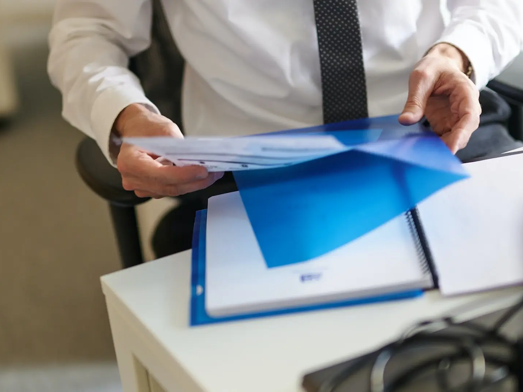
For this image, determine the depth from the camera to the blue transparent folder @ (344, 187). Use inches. 40.8 inches
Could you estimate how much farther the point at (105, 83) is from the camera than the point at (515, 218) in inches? 11.6 inches
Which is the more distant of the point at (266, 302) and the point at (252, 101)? the point at (252, 101)
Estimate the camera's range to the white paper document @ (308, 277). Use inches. 37.5 inches
